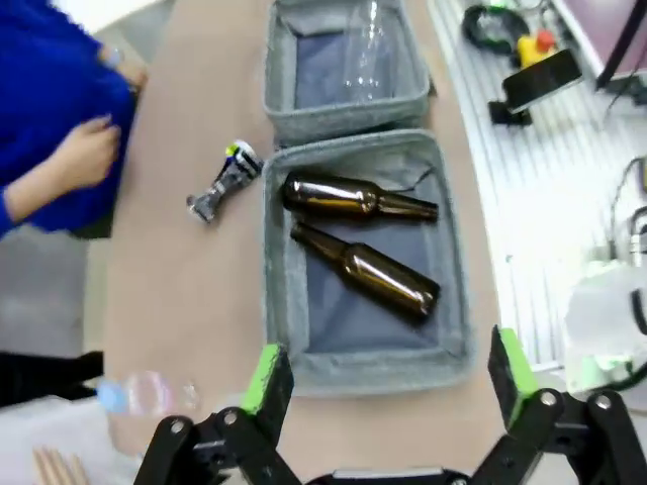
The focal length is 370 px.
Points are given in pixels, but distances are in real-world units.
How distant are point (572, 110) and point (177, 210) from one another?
790mm

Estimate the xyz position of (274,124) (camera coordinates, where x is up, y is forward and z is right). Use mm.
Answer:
(162, 460, -64)

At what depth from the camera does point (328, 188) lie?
439 mm

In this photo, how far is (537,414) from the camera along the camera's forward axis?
79mm

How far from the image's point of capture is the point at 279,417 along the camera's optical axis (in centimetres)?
11.6

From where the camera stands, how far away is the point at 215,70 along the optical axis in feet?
2.051

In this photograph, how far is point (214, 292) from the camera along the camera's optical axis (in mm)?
506

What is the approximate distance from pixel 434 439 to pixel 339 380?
0.493 ft

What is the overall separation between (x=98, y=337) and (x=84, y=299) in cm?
23.0

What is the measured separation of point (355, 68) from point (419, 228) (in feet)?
0.960

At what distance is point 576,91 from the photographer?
0.610m

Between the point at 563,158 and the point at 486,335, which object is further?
the point at 563,158

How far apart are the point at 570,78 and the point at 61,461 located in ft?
3.098

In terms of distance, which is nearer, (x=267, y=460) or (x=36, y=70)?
(x=267, y=460)

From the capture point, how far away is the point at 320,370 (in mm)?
427

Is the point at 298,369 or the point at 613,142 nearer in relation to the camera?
the point at 298,369

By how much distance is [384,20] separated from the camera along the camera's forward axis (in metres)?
0.561

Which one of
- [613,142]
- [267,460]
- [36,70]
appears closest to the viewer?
[267,460]

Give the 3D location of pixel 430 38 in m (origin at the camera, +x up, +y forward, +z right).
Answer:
(0.366, 0.552, 0.187)

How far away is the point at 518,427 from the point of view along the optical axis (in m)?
0.077

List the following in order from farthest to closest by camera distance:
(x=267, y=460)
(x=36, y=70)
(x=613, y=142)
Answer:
(x=613, y=142) → (x=36, y=70) → (x=267, y=460)

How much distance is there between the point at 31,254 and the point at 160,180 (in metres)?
1.808

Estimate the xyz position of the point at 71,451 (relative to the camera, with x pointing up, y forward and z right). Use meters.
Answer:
(-0.330, 0.427, -0.409)
